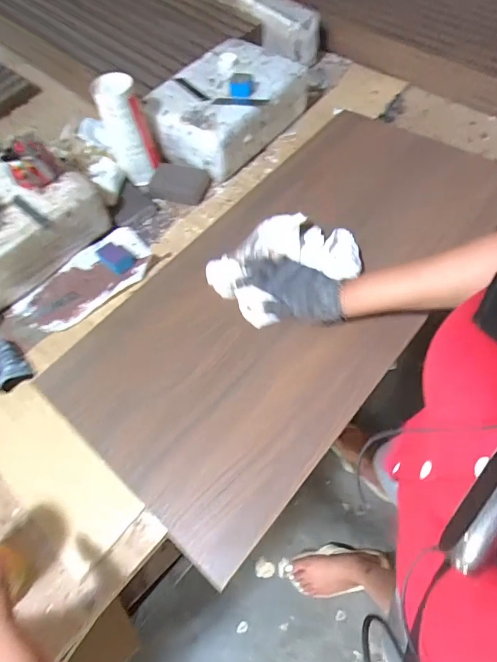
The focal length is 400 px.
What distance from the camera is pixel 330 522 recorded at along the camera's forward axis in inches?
48.98

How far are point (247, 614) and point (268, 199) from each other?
44.93 inches

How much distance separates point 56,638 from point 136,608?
0.81 meters

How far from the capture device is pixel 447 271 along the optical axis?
0.43 meters

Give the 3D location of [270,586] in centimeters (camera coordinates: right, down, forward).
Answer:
(6.5, 75.9, 118.3)

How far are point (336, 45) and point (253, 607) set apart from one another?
1480mm

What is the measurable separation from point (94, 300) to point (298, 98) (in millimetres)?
549

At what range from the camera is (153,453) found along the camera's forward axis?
475 mm

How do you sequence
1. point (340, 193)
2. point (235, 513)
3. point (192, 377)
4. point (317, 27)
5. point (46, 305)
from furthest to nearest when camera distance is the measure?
point (317, 27) → point (340, 193) → point (46, 305) → point (192, 377) → point (235, 513)

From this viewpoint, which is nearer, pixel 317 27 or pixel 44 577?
pixel 44 577

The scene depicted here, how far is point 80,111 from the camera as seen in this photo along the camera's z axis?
2.987ft

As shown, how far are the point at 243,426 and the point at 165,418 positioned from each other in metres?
0.10

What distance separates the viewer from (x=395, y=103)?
821 millimetres

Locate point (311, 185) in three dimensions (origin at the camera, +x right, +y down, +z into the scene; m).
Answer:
(0.114, -0.263, 0.717)

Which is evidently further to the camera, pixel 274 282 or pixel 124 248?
pixel 124 248

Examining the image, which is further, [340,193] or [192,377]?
[340,193]

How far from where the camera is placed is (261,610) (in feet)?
3.79

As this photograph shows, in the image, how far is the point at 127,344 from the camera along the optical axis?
0.57 m

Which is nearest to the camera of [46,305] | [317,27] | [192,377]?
[192,377]

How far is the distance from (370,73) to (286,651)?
1496 mm

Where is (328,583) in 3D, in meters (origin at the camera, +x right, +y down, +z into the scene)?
(0.222, 0.703, 1.107)

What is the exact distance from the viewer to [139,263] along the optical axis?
667 mm

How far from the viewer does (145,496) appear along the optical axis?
0.46 meters
